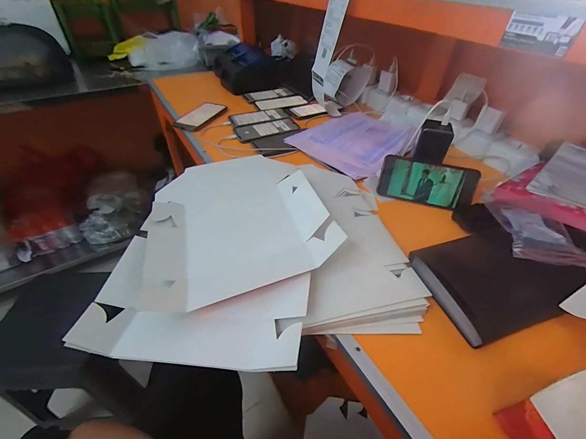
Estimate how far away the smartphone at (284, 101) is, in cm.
89.9
